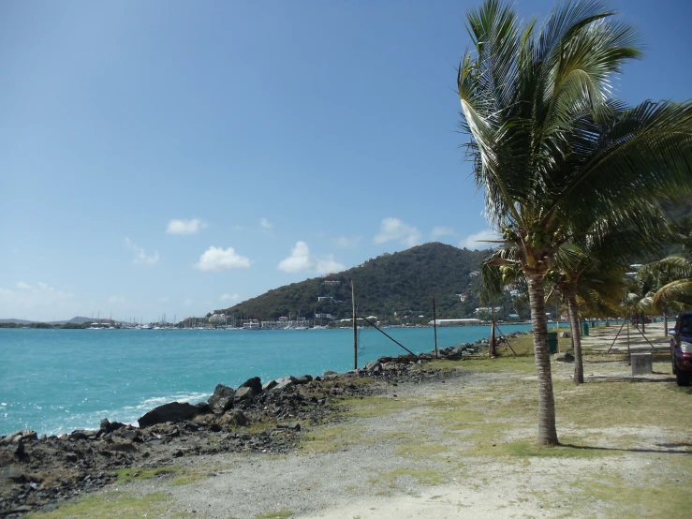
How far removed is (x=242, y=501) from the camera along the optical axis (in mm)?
6602

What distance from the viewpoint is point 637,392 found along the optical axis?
13.7 meters

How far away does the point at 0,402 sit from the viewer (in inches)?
1158

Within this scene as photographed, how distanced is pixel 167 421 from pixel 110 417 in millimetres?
10716

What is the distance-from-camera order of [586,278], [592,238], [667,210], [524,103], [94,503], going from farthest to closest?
[586,278] → [592,238] → [667,210] → [524,103] → [94,503]

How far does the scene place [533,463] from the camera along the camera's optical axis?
7.47 meters

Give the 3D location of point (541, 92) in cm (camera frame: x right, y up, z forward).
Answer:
(312, 266, 819)

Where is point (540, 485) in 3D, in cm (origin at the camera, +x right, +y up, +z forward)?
(245, -284, 645)

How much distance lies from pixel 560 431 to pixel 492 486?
3705mm

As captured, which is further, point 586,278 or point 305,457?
point 586,278

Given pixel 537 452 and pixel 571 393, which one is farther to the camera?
pixel 571 393

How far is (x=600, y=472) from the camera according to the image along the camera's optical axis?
6871 mm

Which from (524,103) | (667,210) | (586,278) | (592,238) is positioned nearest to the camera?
(524,103)

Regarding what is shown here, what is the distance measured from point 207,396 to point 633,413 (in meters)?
23.7

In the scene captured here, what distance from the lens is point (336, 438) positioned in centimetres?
1073

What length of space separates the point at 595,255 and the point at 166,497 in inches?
457

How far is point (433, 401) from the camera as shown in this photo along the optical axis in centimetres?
1527

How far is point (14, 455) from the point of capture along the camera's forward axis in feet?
29.0

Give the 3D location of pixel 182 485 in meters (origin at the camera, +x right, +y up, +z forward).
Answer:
(-2.41, -3.33, 7.55)

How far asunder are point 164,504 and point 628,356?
23.7 metres

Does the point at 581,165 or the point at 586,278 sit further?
the point at 586,278

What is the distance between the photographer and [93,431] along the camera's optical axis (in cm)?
1388

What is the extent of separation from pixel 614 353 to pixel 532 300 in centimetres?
2224
